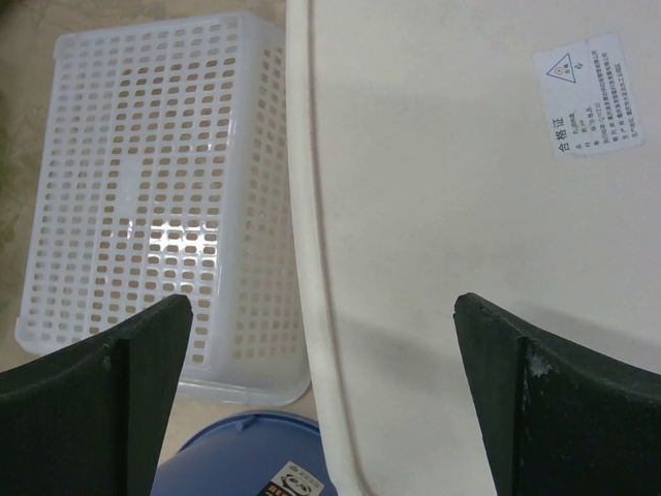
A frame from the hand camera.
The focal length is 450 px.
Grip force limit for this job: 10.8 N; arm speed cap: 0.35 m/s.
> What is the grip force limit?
10.8 N
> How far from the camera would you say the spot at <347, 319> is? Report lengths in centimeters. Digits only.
19.2
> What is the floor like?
Brownish-grey, mottled
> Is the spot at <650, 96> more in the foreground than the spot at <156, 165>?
yes
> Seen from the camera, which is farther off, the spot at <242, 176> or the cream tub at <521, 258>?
spot at <242, 176>
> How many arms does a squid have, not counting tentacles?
Eight
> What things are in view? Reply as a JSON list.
["white perforated plastic basket", "pale flat panel with a raised edge", "white label with Chinese text", "rounded blue object with a dark sticker", "black gripper fingers"]
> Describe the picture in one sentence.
Two black gripper fingers are over a pale flat panel with a printed Chinese label, next to an upturned white perforated plastic basket and a rounded blue object.
